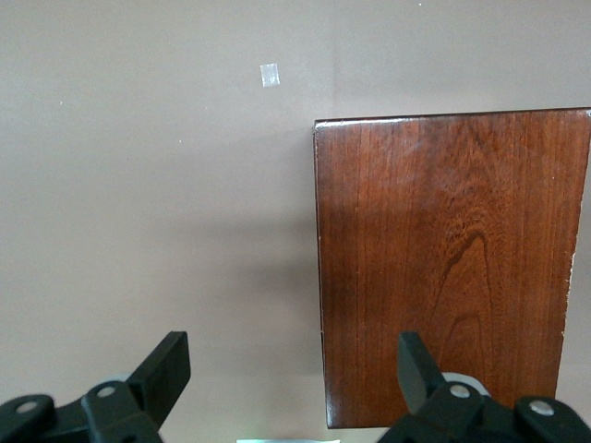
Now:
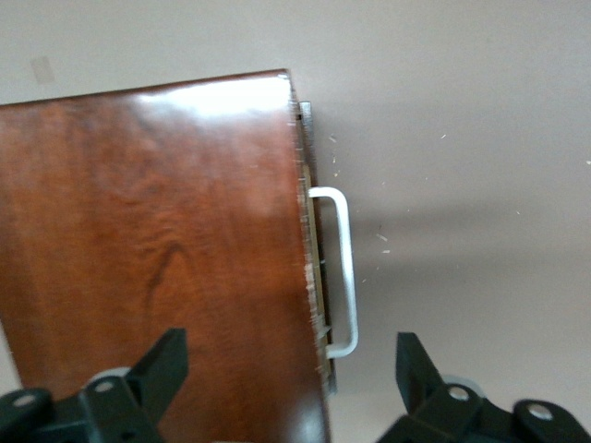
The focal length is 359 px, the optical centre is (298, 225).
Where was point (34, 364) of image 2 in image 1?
[340, 320]
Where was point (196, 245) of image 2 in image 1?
[494, 234]
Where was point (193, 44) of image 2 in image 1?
[407, 62]
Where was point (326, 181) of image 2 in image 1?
hidden
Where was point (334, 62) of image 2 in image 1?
[524, 86]
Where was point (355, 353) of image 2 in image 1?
hidden
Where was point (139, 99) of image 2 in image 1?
[480, 120]
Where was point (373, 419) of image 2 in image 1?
hidden
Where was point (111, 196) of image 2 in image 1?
[439, 192]
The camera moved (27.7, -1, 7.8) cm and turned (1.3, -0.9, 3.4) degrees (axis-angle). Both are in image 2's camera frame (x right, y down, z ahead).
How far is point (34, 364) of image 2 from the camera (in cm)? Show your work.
Match in image 1: (340, 320)
Lens distortion: small
Corrected for the turn = (340, 320) rotated by (-1.3, 0.9, -3.4) degrees = (352, 326)
Disparity in x = 352 - 34 = 318 px
Pixels from centre = 352 - 298 = 54 px
Depth = (focal length × move right - pixels from centre × move ahead) / disparity = (359 × 27.7 - 54 × 7.8) / 318 = (9944.3 - 421.2) / 318 = 9523.1 / 318 = 29.9 cm
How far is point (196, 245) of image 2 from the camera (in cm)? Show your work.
Match in image 1: (494, 234)
Lens distortion: small
Corrected for the turn = (494, 234) rotated by (-1.3, 0.9, -3.4) degrees = (502, 230)
Disparity in x = 502 - 196 = 306 px
Pixels from centre = 502 - 298 = 204 px
Depth = (focal length × move right - pixels from centre × move ahead) / disparity = (359 × 27.7 - 204 × 7.8) / 306 = (9944.3 - 1591.2) / 306 = 8353.1 / 306 = 27.3 cm
